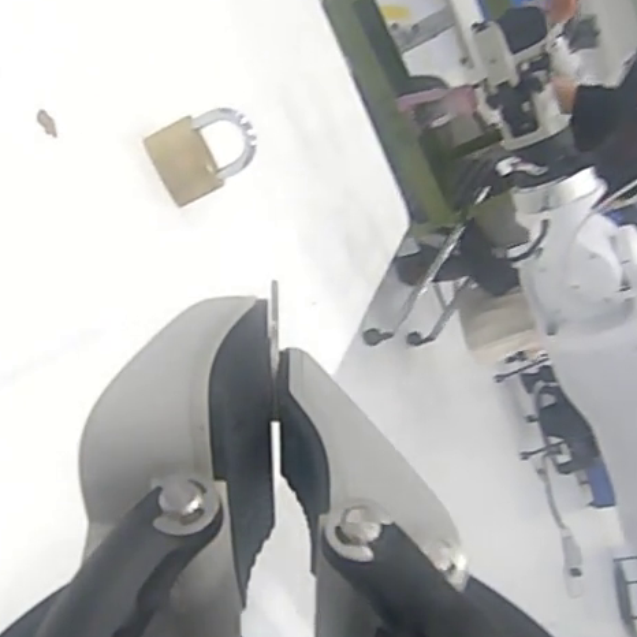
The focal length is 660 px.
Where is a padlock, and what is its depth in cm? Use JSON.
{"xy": [200, 155], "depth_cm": 37.6}
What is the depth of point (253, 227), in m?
0.473
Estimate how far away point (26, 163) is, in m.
0.294
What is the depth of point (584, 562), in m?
4.188
